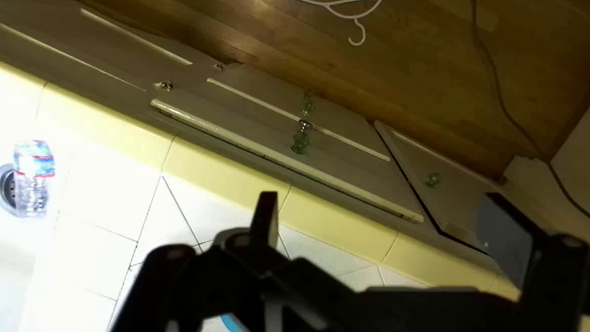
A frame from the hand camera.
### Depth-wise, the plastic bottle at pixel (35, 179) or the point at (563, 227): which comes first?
plastic bottle at pixel (35, 179)

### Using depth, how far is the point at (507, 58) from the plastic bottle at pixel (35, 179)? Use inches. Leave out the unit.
52.5

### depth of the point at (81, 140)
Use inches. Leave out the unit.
18.2

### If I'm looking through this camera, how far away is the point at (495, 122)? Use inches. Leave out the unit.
51.5

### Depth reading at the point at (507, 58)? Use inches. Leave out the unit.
48.4

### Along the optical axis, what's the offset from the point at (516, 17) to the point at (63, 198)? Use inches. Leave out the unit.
-27.0

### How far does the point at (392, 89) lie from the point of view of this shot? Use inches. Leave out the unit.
50.7

